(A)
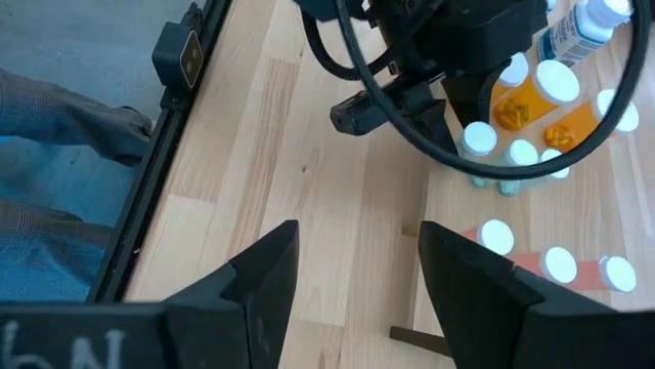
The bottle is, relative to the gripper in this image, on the right.
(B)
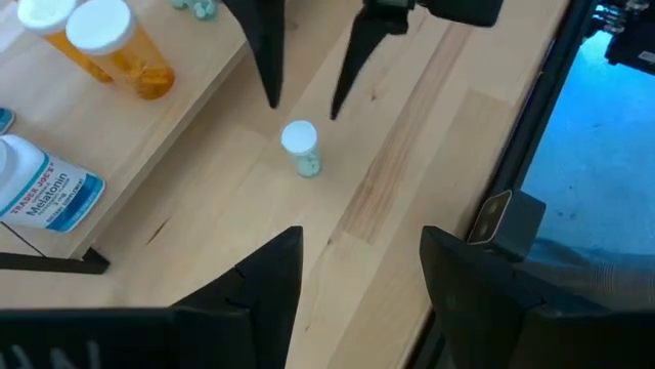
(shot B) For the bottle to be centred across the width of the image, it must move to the right.
